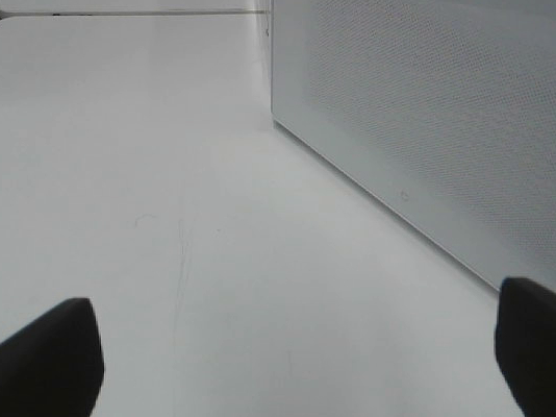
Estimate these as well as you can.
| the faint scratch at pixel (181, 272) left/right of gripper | left |
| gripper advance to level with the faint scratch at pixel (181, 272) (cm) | 26.8 |
